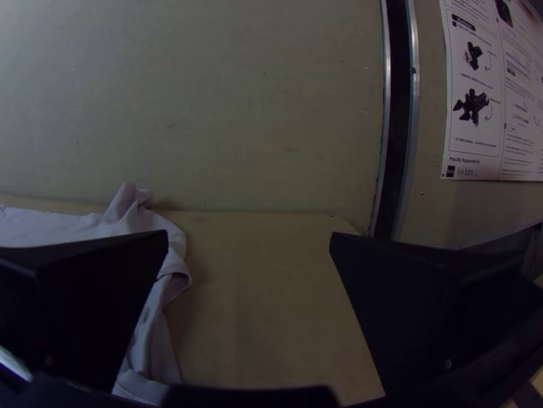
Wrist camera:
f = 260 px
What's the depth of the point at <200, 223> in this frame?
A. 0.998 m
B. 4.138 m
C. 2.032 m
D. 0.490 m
D
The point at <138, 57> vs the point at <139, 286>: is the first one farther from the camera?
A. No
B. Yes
B
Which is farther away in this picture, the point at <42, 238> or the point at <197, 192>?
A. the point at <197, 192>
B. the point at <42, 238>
A
